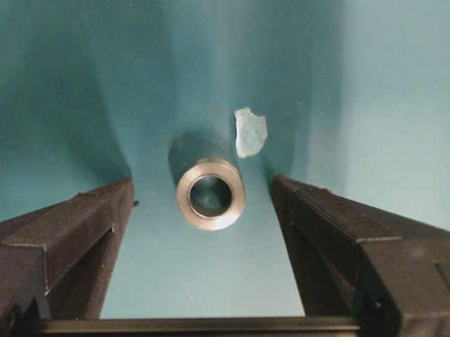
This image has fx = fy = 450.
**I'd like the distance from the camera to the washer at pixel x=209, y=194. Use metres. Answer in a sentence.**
The distance between the lens and the washer at pixel x=209, y=194 is 0.178 metres.

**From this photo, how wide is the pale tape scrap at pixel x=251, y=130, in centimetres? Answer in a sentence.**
Measured across, the pale tape scrap at pixel x=251, y=130 comes to 1.2 centimetres.

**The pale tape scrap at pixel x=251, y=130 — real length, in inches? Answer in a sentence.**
Physically, the pale tape scrap at pixel x=251, y=130 is about 0.7 inches in length.

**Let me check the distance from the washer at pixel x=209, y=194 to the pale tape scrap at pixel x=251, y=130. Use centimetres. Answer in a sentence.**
The Euclidean distance from the washer at pixel x=209, y=194 to the pale tape scrap at pixel x=251, y=130 measures 3.0 centimetres.

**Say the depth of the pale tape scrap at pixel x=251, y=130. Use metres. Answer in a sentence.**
Looking through the camera, the pale tape scrap at pixel x=251, y=130 is about 0.174 metres away.

